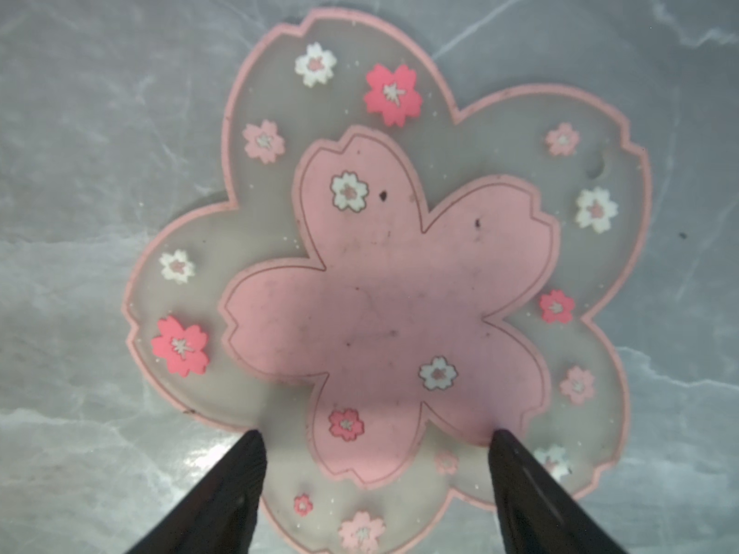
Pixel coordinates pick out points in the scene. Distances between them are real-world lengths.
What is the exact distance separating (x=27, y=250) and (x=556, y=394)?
0.165 meters

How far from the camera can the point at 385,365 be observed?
0.315 feet

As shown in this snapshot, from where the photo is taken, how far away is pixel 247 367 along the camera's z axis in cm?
9.8

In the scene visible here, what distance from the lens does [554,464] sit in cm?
10.1

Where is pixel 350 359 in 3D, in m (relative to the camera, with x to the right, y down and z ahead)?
(-0.006, 0.023, 0.096)

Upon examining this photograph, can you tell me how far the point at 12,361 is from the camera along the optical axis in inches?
3.93

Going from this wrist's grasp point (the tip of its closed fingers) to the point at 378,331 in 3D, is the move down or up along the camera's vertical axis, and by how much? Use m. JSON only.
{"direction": "up", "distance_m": 0.033}

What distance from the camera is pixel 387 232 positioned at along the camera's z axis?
90 millimetres

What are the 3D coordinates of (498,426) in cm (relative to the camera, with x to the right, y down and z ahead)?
(4.1, 4.4, 9.9)

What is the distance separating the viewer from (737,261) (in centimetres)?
8.8

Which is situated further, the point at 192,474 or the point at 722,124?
the point at 192,474

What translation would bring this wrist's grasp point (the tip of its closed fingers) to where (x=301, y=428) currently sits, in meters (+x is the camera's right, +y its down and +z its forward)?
(-0.023, -0.003, 0.005)

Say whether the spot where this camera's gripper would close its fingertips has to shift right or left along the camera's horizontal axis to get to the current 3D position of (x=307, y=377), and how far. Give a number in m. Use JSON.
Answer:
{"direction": "left", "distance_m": 0.020}

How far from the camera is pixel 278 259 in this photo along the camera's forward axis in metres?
0.092

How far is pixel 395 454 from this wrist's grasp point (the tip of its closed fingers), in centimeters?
1.1

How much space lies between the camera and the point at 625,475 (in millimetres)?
101

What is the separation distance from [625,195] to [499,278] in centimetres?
4.1

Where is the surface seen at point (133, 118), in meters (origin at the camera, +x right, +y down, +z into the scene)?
(-0.066, -0.042, 0.087)

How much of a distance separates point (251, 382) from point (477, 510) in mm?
84

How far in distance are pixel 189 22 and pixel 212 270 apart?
0.209ft

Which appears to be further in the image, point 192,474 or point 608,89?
point 192,474

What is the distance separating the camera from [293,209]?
90 millimetres

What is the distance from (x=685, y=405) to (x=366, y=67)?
0.135m

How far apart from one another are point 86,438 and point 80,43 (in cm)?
11.1
